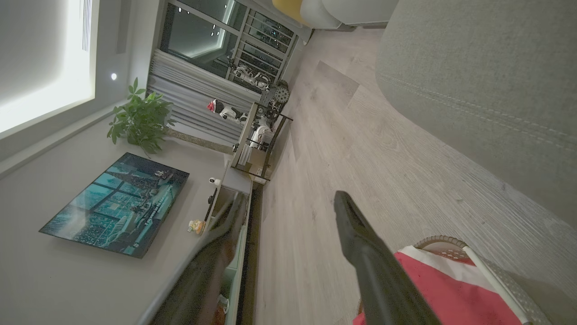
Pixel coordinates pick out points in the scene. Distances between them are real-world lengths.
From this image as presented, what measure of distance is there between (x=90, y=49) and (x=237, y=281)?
10.515ft

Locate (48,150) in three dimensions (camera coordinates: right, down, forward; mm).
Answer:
(-2531, -134, 2289)

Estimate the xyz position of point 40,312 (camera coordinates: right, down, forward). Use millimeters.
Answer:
(-1550, 935, 1315)

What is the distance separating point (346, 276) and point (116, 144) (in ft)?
10.007

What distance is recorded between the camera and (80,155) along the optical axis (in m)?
2.387

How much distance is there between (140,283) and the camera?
1.644 m

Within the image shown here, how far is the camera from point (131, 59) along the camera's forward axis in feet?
10.777

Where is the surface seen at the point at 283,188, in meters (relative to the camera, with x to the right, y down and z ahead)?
(-0.039, 0.217, 1.915)

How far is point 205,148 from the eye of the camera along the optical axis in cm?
323.5

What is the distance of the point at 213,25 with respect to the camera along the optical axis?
3365mm

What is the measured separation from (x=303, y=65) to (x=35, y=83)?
3003 mm

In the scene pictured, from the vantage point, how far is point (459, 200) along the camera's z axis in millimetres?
518

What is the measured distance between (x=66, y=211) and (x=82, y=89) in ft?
6.111

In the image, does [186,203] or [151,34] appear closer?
[186,203]

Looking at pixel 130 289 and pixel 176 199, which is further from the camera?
pixel 176 199

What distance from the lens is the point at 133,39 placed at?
3.170 m

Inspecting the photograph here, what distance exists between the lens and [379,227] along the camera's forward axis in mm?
720

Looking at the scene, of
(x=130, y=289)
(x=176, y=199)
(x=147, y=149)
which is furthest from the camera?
(x=147, y=149)

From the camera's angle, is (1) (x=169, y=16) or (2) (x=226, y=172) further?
(1) (x=169, y=16)

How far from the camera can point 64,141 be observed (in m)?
2.461

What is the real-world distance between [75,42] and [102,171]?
5.367ft

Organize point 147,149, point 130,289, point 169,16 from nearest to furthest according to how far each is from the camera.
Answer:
1. point 130,289
2. point 147,149
3. point 169,16

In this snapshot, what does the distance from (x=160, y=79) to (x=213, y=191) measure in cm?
209.4
